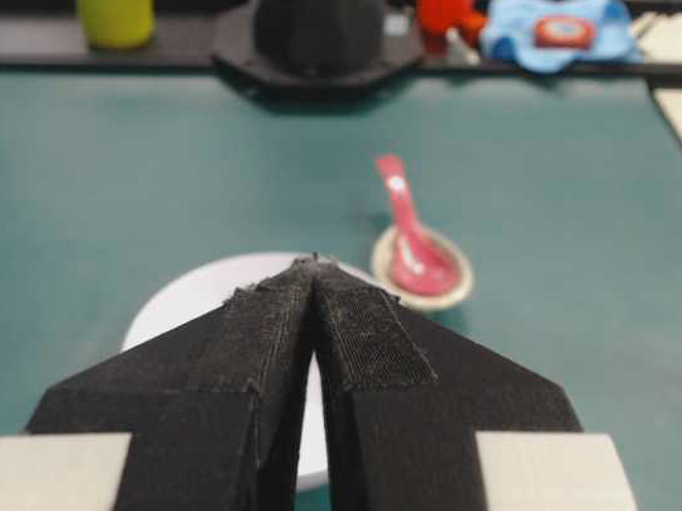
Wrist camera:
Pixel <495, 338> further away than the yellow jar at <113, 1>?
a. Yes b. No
b
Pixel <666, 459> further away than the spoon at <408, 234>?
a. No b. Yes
a
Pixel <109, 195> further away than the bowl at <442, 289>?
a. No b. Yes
b
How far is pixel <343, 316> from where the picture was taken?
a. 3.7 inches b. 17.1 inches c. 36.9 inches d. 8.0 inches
a
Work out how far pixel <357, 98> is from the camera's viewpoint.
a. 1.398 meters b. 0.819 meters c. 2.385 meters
b
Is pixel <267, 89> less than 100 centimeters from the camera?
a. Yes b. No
a
